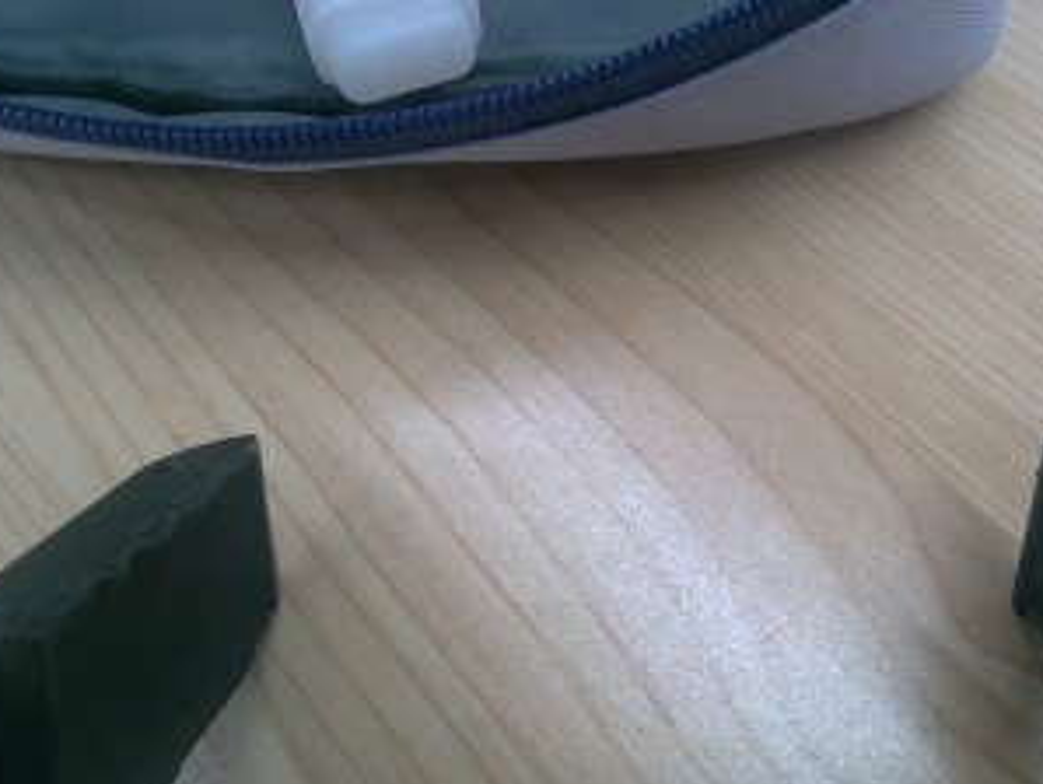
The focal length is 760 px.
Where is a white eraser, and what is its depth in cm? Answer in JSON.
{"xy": [390, 43], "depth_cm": 10.4}
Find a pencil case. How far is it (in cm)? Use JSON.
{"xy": [110, 78], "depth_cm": 12.2}
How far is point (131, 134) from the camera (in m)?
0.09
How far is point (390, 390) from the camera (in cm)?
10.9
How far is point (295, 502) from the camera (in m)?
0.10
